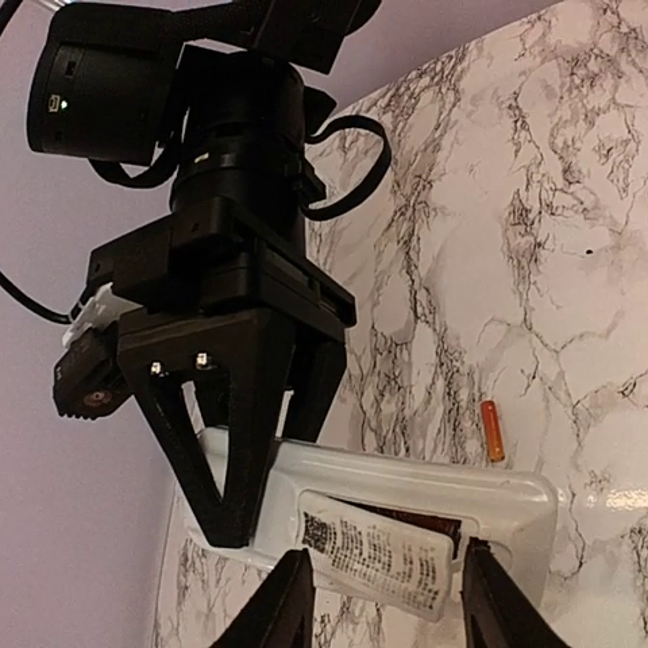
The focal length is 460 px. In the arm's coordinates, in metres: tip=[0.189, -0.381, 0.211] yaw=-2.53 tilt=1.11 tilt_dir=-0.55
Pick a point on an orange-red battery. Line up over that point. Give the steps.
Orange-red battery: at (489, 411)
Spot straight below the gripper: (456, 570)
Offset right in the image ≈ -0.062 m, after correcting for the viewing angle (in raw pixels, the point is right of the landing spot)
Offset up in the image ≈ 0.112 m
Image right, in the arm's axes = (cos(yaw), sin(yaw)) = (cos(-2.53), sin(-2.53)) = (-0.819, -0.574)
Image up, in the arm's axes = (-sin(yaw), cos(yaw)) = (0.574, -0.819)
Move = offset right · image right + offset up · image up = -0.062 · (-0.819, -0.574) + 0.112 · (0.574, -0.819) = (0.115, -0.056) m
Target = tip + move = (0.189, -0.381) + (0.115, -0.056) = (0.304, -0.437) m
Length of the move = √(0.115² + (-0.056)²) = 0.128 m
Lined up already (within 0.02 m)? 0.128 ≥ 0.02, so no
